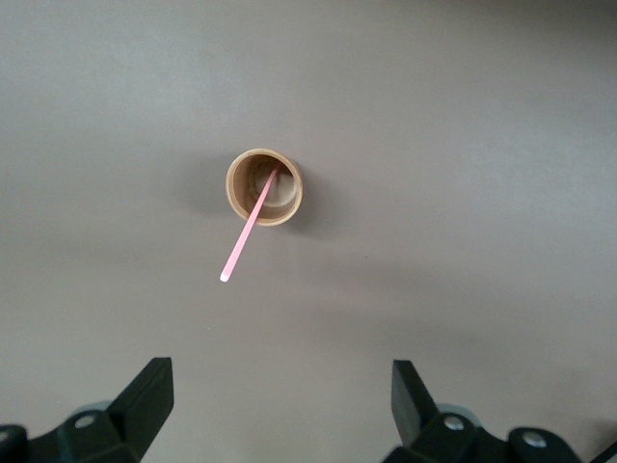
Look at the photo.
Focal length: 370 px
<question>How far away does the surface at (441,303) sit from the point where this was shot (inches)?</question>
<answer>21.6 in</answer>
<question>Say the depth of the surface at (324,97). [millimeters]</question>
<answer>494 mm</answer>
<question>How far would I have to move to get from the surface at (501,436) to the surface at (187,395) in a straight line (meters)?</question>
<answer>0.498 m</answer>
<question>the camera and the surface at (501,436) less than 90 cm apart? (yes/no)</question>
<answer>yes</answer>
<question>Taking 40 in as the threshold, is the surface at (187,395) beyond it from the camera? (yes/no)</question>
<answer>no</answer>
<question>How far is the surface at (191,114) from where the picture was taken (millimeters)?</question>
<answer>495 mm</answer>
